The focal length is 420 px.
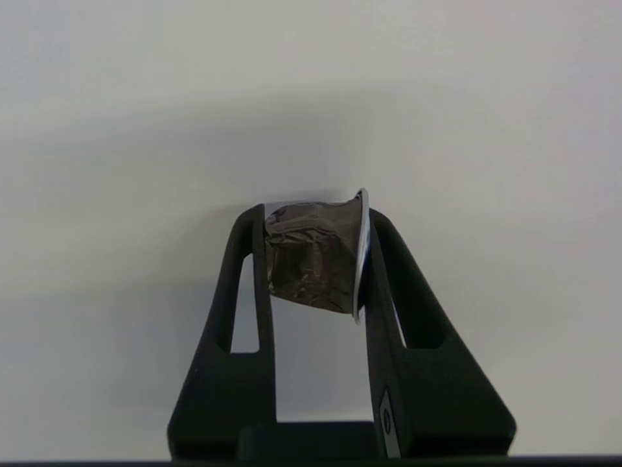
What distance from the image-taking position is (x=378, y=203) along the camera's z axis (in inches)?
5.23

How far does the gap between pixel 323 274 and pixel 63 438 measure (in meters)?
0.124

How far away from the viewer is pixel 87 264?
0.426ft

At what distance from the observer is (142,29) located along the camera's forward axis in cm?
11.2

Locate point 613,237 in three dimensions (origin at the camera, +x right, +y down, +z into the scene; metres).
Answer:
(0.100, 0.001, 0.144)

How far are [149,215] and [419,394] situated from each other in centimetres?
9.5

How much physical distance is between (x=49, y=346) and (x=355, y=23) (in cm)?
14.2

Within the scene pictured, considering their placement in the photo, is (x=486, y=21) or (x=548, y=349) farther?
(x=548, y=349)

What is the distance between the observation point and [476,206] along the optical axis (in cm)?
13.6

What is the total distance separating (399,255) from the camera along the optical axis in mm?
99

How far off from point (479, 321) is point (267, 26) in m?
0.117

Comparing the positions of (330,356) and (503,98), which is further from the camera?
(330,356)

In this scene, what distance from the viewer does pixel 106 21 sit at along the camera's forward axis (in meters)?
0.111

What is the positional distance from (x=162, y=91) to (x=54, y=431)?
0.425 ft

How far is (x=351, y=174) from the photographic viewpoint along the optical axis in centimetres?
12.9

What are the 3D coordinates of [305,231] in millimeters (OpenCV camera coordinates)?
(-2, 0, 104)

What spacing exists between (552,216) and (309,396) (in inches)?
4.04

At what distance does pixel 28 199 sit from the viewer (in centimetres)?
12.2

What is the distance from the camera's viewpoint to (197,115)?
4.72 inches

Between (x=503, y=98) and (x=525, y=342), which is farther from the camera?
(x=525, y=342)

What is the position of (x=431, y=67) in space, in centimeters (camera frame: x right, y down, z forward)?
(3.4, -4.7, 12.2)
